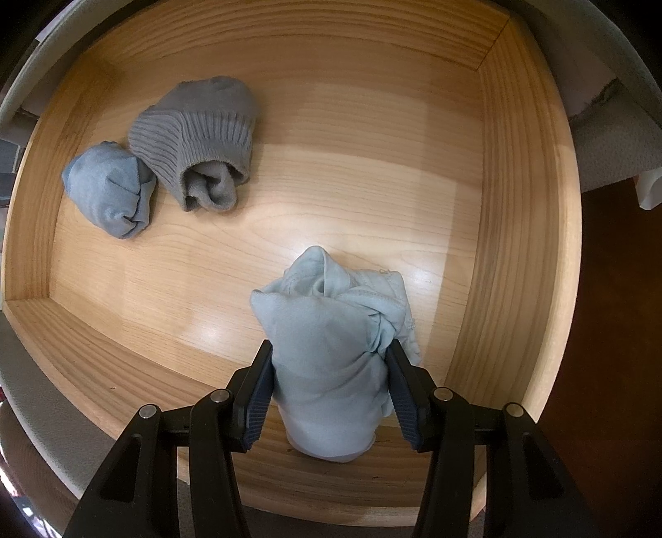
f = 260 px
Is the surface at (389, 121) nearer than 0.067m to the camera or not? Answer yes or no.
No
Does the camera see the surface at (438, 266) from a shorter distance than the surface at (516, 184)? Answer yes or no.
No
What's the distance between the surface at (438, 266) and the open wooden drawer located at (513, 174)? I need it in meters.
0.067m
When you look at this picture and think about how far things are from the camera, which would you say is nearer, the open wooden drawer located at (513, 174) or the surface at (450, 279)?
The open wooden drawer located at (513, 174)
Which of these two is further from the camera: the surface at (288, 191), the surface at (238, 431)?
The surface at (288, 191)
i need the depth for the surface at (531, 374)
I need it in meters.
0.067m
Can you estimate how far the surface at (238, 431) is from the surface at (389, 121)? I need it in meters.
0.165m
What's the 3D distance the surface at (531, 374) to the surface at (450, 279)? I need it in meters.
0.074m
